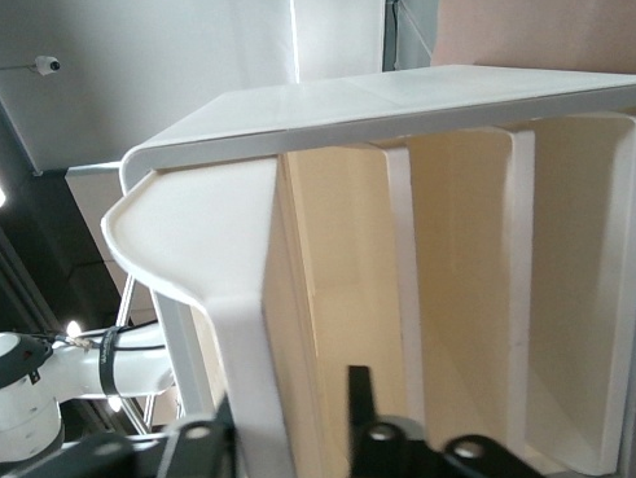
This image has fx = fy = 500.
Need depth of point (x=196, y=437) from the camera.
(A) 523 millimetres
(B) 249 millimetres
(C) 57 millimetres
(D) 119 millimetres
D
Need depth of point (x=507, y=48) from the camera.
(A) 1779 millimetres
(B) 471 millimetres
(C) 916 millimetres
B
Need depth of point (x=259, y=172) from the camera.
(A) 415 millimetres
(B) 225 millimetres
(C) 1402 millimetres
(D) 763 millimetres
B
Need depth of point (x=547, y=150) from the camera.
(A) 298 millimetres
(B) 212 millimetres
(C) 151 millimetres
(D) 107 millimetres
A
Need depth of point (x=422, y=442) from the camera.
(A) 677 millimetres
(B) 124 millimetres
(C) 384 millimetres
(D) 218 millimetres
B
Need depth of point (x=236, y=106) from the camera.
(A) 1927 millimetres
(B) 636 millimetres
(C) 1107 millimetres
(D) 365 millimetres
D
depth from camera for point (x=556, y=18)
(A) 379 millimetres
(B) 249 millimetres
A
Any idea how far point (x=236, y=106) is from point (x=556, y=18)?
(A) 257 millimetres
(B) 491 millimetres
A
